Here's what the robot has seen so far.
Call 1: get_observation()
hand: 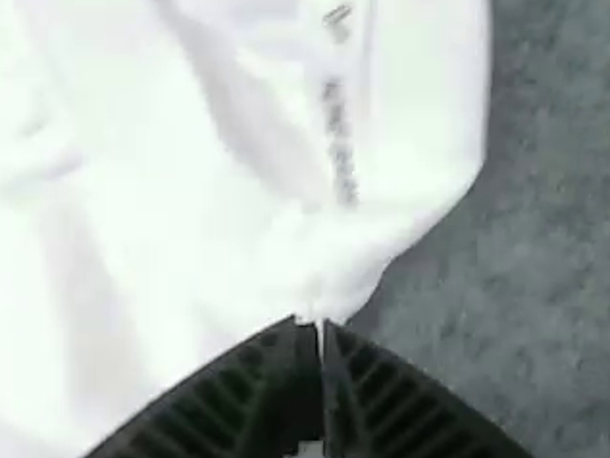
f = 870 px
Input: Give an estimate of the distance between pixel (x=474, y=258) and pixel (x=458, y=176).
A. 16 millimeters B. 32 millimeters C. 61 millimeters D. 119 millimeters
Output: B. 32 millimeters
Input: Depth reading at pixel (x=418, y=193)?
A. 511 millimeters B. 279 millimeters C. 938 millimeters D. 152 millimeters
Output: D. 152 millimeters
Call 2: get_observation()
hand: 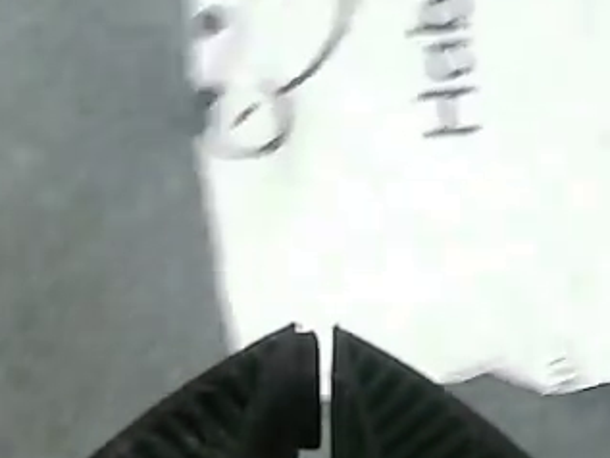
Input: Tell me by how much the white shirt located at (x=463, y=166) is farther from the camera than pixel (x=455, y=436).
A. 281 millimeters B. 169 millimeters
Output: B. 169 millimeters
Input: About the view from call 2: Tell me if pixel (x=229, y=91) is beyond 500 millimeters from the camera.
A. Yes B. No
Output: B. No
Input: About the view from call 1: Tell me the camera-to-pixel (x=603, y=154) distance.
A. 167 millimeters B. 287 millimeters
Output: A. 167 millimeters
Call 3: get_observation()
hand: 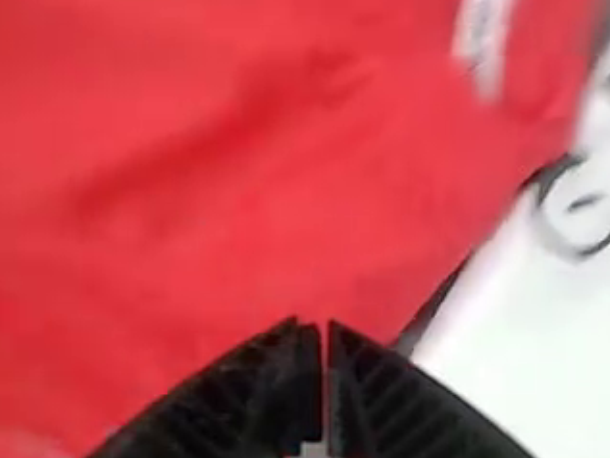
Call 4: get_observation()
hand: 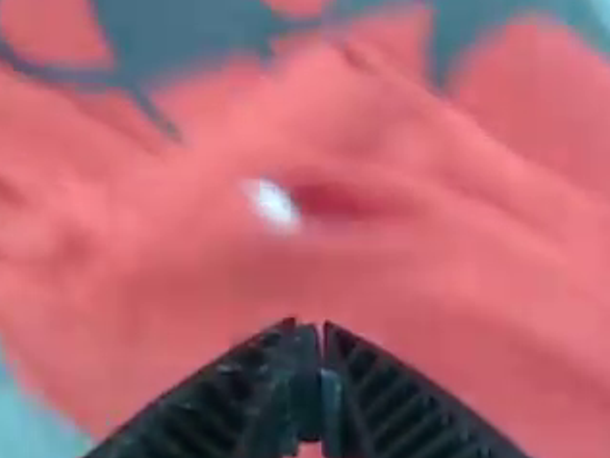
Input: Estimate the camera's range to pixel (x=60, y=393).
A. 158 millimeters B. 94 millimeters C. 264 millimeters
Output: A. 158 millimeters
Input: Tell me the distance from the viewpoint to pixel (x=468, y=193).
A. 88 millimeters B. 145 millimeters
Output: B. 145 millimeters
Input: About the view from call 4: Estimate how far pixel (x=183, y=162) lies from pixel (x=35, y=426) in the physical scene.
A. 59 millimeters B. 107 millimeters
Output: A. 59 millimeters
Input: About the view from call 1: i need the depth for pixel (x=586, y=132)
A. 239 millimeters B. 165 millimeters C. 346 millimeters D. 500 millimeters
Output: B. 165 millimeters
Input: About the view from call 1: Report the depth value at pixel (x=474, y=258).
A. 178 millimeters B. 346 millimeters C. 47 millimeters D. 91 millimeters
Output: A. 178 millimeters
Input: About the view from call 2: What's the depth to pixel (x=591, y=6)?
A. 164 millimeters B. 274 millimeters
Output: B. 274 millimeters
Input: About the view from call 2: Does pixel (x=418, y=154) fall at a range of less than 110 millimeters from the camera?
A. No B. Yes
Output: A. No
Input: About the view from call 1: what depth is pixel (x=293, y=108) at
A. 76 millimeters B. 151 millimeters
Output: B. 151 millimeters
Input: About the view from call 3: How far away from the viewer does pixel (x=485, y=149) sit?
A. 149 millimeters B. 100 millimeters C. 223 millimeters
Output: C. 223 millimeters
